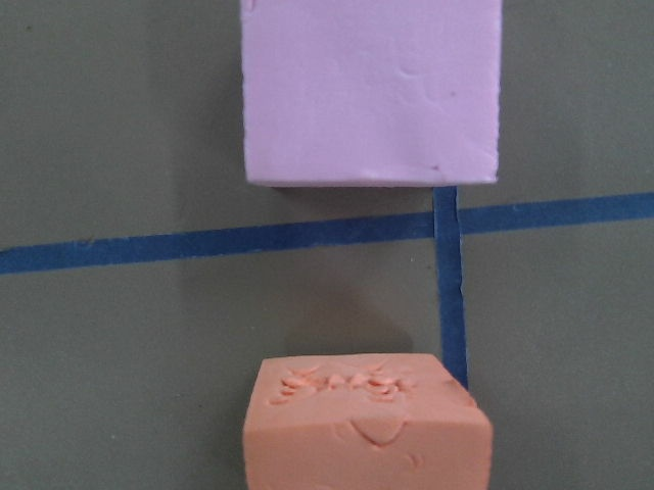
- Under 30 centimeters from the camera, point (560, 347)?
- yep
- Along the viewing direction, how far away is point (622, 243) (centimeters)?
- approximately 18.2 centimeters
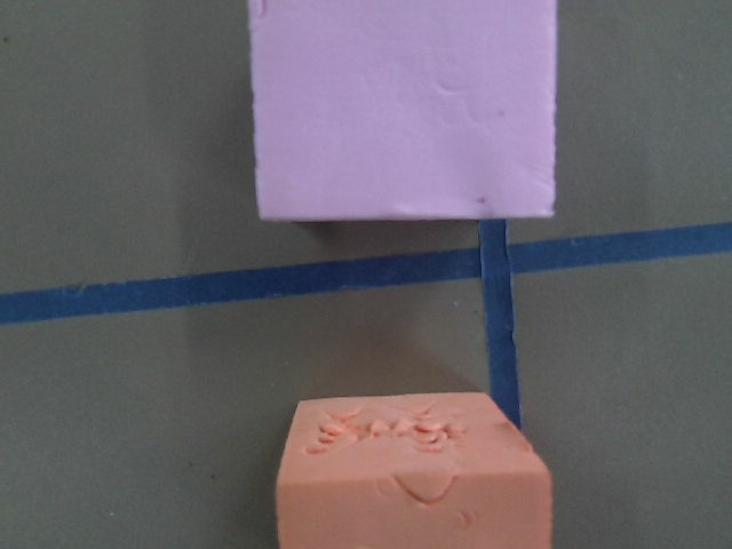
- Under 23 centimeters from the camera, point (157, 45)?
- yep
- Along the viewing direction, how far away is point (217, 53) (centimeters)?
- approximately 16.2 centimeters
